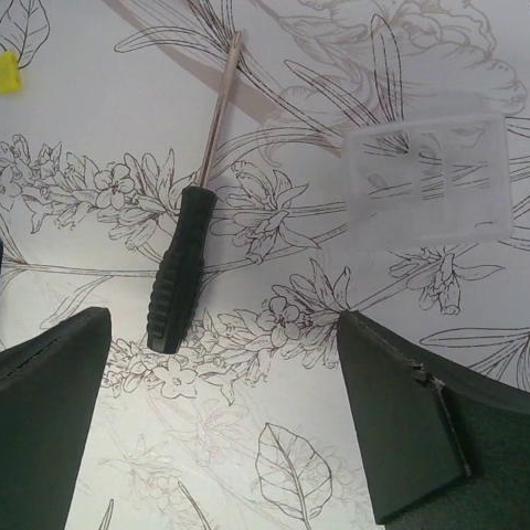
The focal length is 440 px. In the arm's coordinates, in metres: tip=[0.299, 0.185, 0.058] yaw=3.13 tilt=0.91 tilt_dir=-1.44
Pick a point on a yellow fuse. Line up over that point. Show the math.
Yellow fuse: at (7, 72)
Where the gripper would land: (238, 308)
Offset right in the image ~ -0.116 m
Offset up in the image ~ 0.118 m
Image right, in the arm's axes = (cos(yaw), sin(yaw)) = (cos(3.13), sin(3.13)) = (-1.000, 0.012)
Image up, in the arm's axes = (-sin(yaw), cos(yaw)) = (-0.012, -1.000)
Move = offset right * image right + offset up * image up = -0.116 * (-1.000, 0.012) + 0.118 * (-0.012, -1.000) = (0.115, -0.119) m
Goal = tip + move = (0.299, 0.185) + (0.115, -0.119) = (0.414, 0.066) m
Length of the move = sqrt(0.115**2 + (-0.119)**2) = 0.165 m
Lined up before moving (within 0.02 m)? 0.165 >= 0.02, so no
